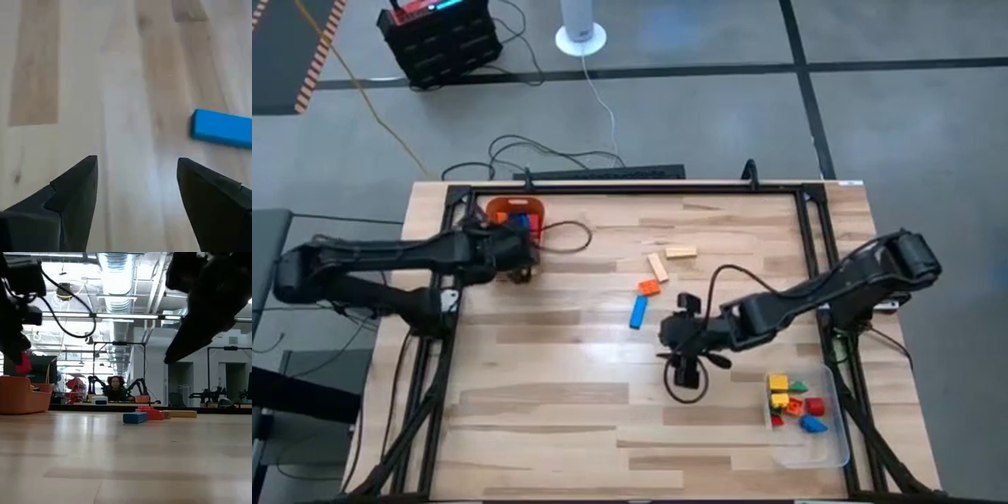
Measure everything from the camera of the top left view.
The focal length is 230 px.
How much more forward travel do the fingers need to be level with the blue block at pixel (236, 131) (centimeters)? 8.8cm
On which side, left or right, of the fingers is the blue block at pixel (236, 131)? right
